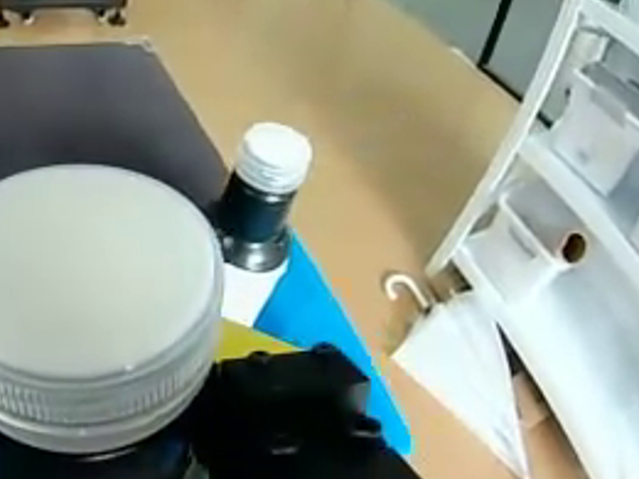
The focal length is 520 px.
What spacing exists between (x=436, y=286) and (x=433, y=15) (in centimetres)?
263.0

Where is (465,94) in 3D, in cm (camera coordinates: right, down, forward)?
(91.9, -78.5, 297.1)

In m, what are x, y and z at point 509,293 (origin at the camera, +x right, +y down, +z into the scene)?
(0.589, 0.182, 1.503)

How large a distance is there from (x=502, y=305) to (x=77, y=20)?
88.79 inches

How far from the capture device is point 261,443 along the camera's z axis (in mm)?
80

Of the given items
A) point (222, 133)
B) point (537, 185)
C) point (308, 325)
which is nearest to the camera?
point (308, 325)

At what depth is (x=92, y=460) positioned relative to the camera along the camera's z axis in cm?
7.9

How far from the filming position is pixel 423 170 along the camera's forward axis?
2.238 meters

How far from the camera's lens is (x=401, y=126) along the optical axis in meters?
2.441

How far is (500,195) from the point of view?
1.536 metres

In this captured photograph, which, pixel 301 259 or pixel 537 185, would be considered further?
pixel 537 185

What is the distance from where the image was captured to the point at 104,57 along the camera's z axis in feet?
2.116

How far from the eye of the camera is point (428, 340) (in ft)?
4.866

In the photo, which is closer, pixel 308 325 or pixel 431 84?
pixel 308 325

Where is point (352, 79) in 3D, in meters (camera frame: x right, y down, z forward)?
(0.197, -0.797, 2.618)

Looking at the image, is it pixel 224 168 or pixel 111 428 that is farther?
pixel 224 168

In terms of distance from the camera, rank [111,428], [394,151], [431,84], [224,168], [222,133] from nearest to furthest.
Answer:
[111,428], [224,168], [222,133], [394,151], [431,84]

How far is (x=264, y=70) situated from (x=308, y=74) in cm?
23.6

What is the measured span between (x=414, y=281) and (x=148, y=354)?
172.5 centimetres

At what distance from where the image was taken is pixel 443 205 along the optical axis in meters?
2.113

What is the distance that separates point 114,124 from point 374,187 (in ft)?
5.064

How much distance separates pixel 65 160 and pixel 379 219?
4.939ft

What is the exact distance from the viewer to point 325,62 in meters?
2.661
